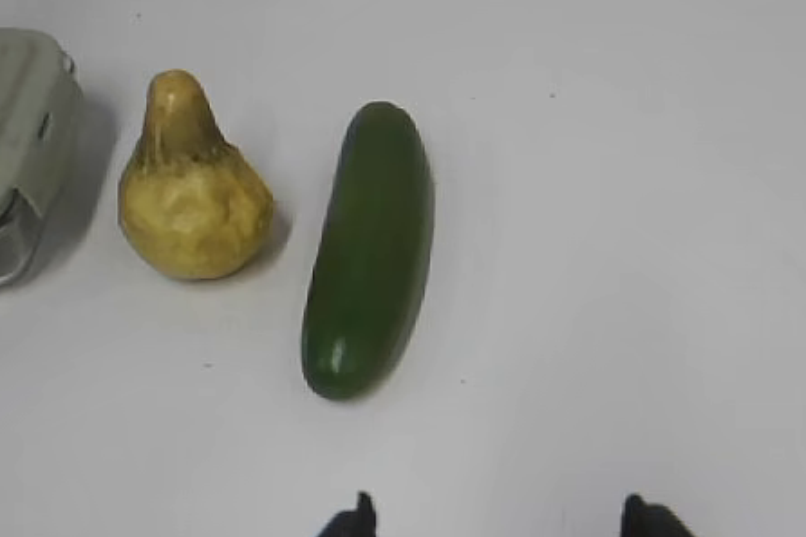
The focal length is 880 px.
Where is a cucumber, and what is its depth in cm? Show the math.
Pixel: (369, 244)
Edge pixels: (320, 242), (428, 267)
Apparent size = √((428 − 320)² + (267 − 242)²) = 111 px
Physical size ≈ 5.2 cm
Distance = focal length × physical size / apparent size = 880 × 5.2 / 111 = 41.2 cm
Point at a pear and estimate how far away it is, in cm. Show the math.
Pixel: (190, 183)
Edge pixels: (120, 223), (235, 148)
Apparent size = √((235 − 120)² + (223 − 148)²) = 137 px
Physical size ≈ 6.1 cm
Distance = focal length × physical size / apparent size = 880 × 6.1 / 137 = 39.2 cm
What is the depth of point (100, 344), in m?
0.415
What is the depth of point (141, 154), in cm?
39.3
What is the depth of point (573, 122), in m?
0.514
